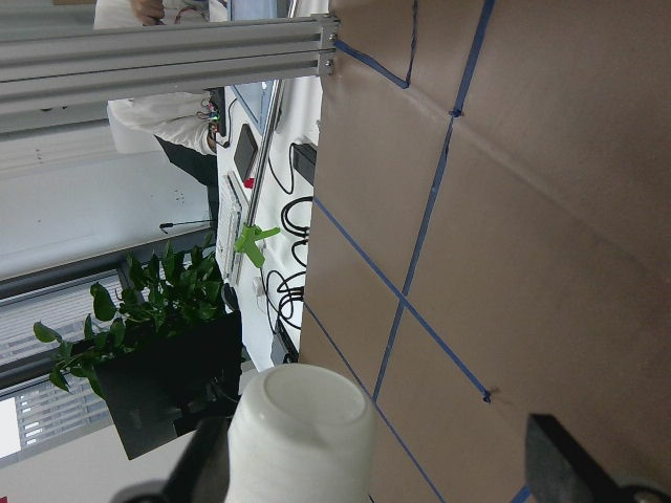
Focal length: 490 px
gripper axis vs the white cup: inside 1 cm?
No
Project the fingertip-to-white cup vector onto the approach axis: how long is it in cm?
1.9 cm
